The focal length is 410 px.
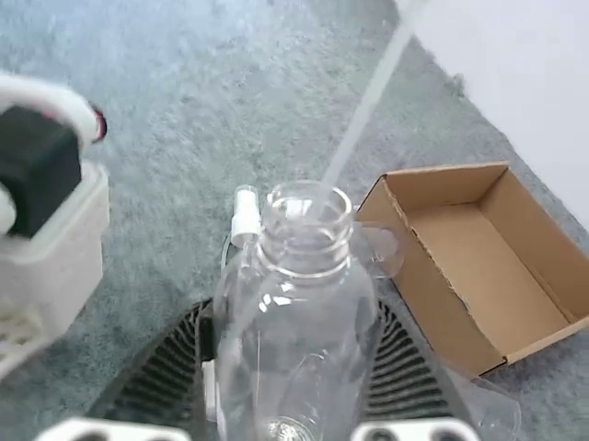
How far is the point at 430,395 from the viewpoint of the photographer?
0.278 feet

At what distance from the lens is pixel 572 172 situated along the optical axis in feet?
1.580

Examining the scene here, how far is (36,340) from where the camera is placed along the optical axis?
20.6 cm

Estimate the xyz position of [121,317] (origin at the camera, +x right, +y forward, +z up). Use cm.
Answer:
(-10.5, 24.0, -5.5)

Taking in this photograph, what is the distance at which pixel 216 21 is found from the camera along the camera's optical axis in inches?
18.88

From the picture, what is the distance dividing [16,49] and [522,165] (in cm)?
54.4

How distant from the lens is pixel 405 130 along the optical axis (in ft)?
1.555

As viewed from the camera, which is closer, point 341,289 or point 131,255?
point 341,289

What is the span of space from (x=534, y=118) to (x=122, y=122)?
1.529ft

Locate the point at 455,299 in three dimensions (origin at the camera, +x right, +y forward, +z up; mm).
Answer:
(97, 267, -51)

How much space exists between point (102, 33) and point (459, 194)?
0.373 meters

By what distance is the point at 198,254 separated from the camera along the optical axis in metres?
0.283

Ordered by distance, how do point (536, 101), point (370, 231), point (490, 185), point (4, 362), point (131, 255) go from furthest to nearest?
point (536, 101), point (490, 185), point (370, 231), point (131, 255), point (4, 362)

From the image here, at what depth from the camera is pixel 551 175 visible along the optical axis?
50.3 centimetres

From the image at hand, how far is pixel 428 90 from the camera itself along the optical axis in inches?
21.89

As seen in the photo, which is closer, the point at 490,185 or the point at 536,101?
the point at 490,185

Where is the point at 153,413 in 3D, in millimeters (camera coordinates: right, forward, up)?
(-29, 81, -37)

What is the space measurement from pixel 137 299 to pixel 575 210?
18.98 inches

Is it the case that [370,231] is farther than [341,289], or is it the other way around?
[370,231]

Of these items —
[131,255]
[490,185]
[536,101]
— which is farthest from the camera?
[536,101]

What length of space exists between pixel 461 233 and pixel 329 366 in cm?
31.3

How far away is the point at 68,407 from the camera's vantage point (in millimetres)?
204

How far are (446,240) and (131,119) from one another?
0.290m
